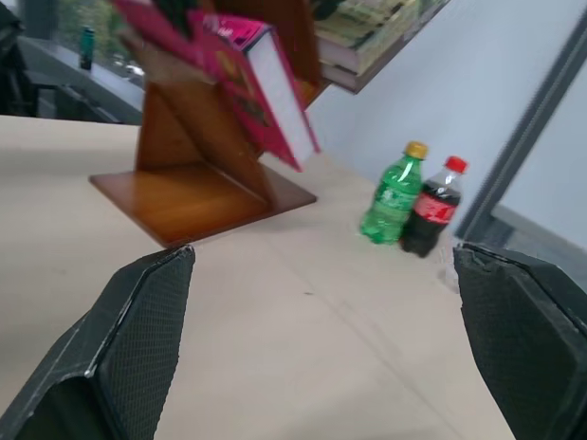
> Measure the spot at x=239, y=237 to the spot at x=565, y=307, straight line. Use mm.
406
> Who is nearer to the camera, the spot at x=304, y=201 or the spot at x=205, y=48?
spot at x=205, y=48
> If I'm looking through this camera, how far away is the spot at x=520, y=338 in mm?
72
